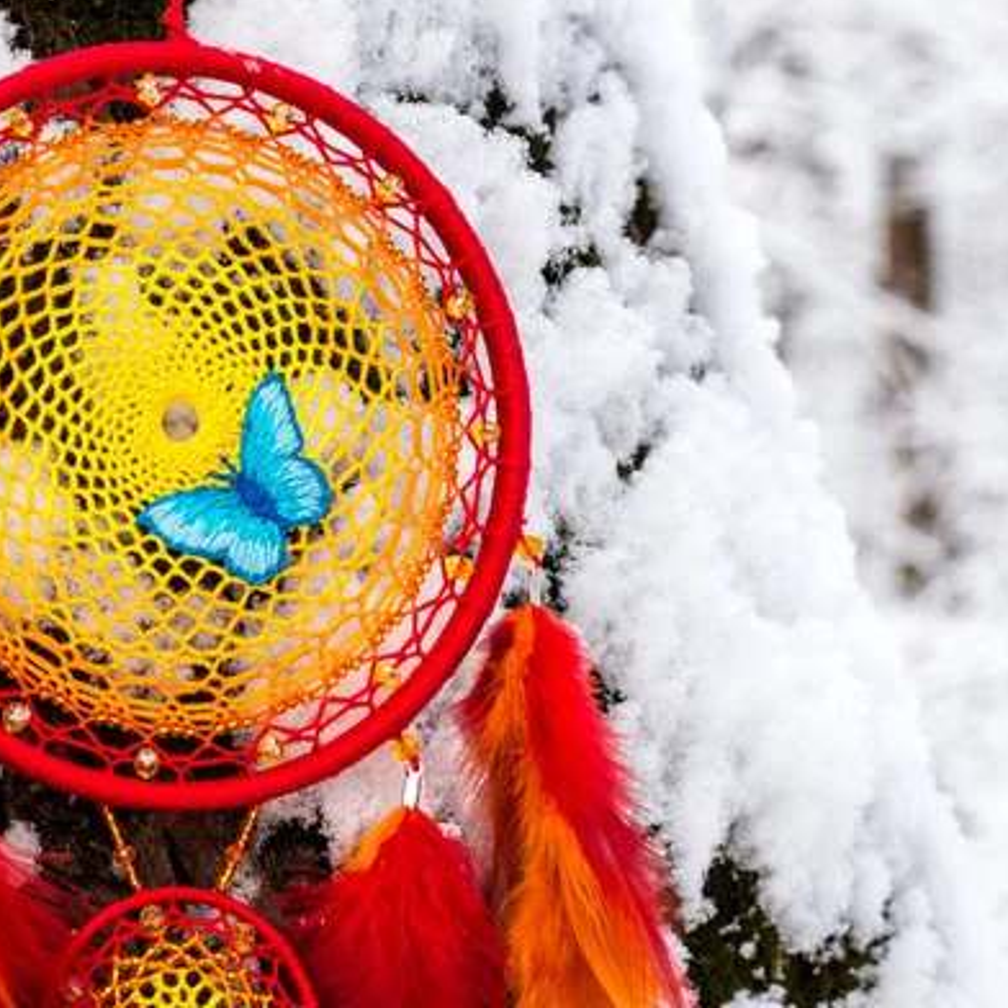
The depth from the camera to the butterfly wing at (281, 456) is 19 inches.
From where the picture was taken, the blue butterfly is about 19 inches away.
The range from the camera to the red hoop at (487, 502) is 20 inches.
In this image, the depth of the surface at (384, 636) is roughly 19 inches.
